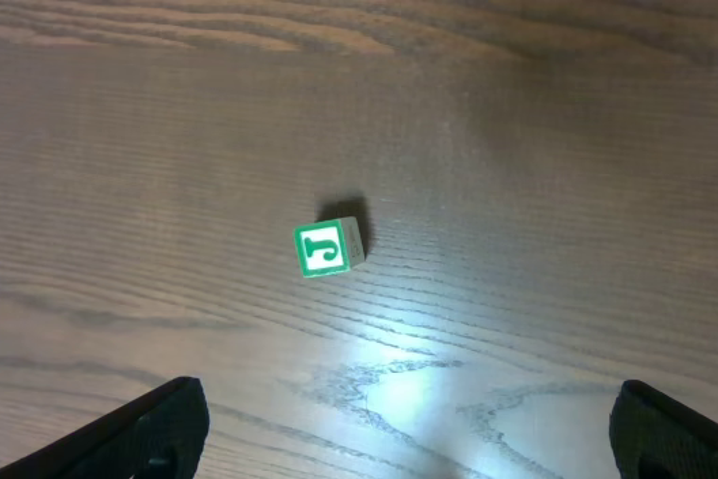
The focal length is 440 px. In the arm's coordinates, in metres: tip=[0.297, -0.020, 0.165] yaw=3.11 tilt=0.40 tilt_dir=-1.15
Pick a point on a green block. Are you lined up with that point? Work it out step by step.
Green block: at (328, 251)
Spot straight below the gripper: (455, 275)
Gap right in the image ≈ -0.069 m
Gap up in the image ≈ 0.016 m
Image right, in the arm's axes = (cos(yaw), sin(yaw)) = (cos(3.11), sin(3.11)) = (-1.000, 0.032)
Image up, in the arm's axes = (-sin(yaw), cos(yaw)) = (-0.032, -1.000)
Move = gap right × image right + gap up × image up = -0.069 × (-1.000, 0.032) + 0.016 × (-0.032, -1.000) = (0.068, -0.018) m
Target = tip + move = (0.297, -0.020) + (0.068, -0.018) = (0.365, -0.038) m
Length of the move = √(0.068² + (-0.018)²) = 0.070 m
Lined up (within 0.02 m)? 0.070 ≥ 0.02, so no
